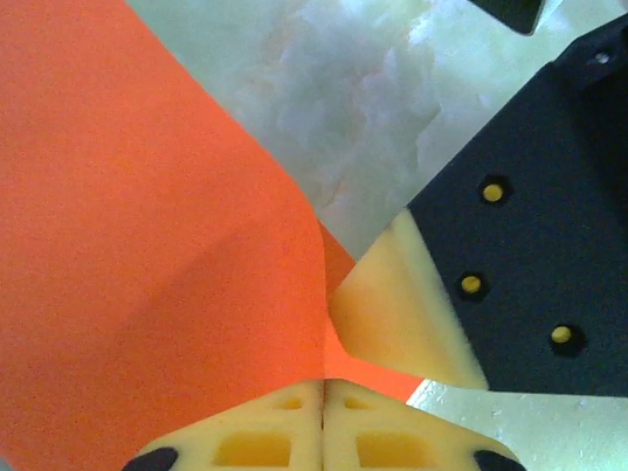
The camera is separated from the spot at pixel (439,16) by 18 centimeters.
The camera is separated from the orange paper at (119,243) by 12 centimeters.
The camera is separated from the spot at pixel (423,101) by 17 centimeters.
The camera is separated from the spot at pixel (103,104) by 13 centimeters.
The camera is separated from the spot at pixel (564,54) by 8 centimeters.
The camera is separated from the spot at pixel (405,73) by 17 centimeters.
